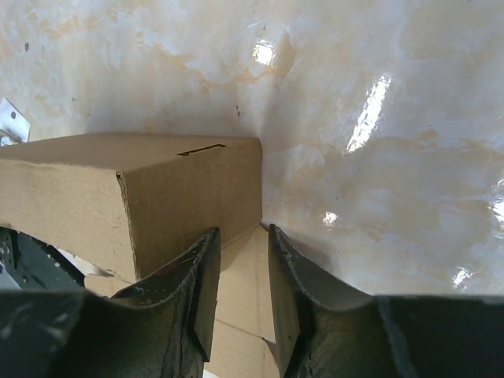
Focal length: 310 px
Is the cardboard at pixel (124, 201) sitting left or right of the fingertips? Format: JSON -> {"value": "left"}
